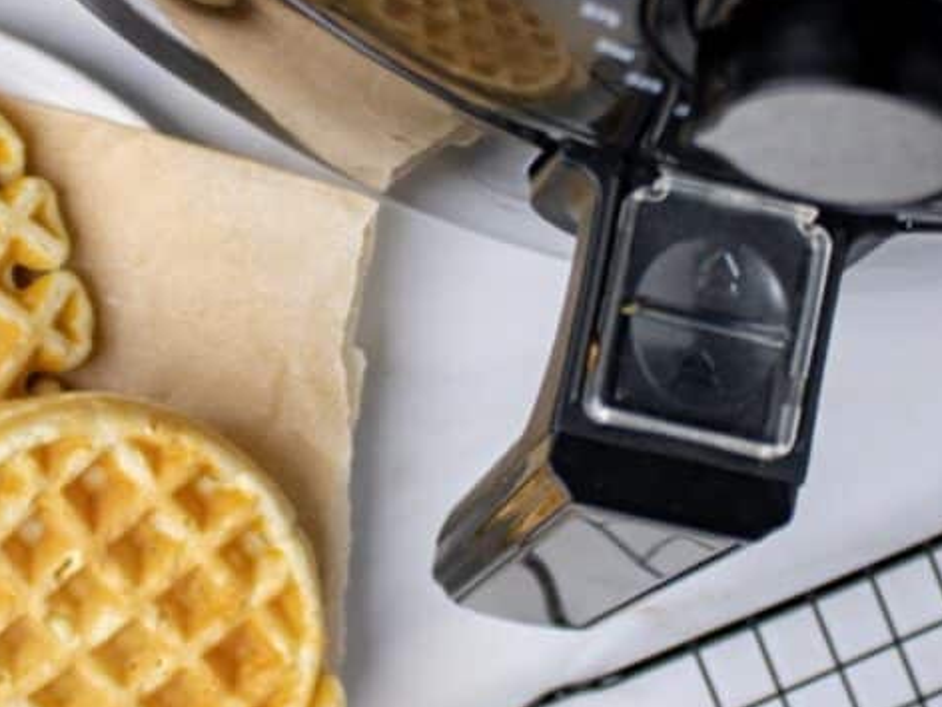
lens-to-golden brown waffle at (82, 630) distance:
685mm
the air fryer handle distance from lens:
534mm
measured depth of the spot at (402, 602):
719mm
d(the air fryer handle at (655, 396), the spot at (104, 512)):
176mm
far object the parchment paper at (164, 336) vs the control dial at (839, 88):
the parchment paper
viewer distance to the spot at (56, 148):
705mm
